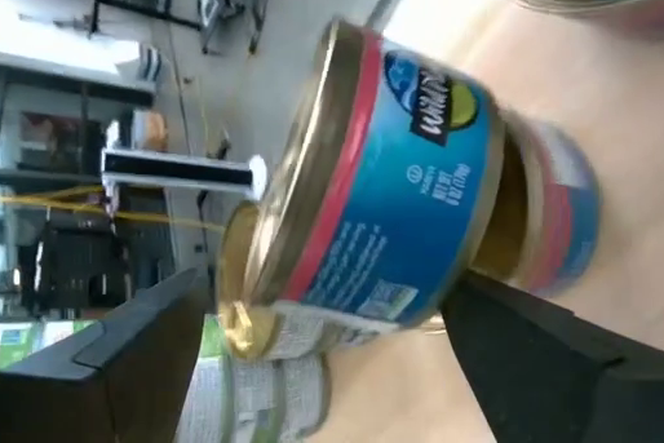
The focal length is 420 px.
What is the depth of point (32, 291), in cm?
199.4
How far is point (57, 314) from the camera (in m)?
2.005
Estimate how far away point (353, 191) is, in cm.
7.8
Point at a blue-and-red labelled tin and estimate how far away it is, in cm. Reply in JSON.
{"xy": [407, 202], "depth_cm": 8.0}
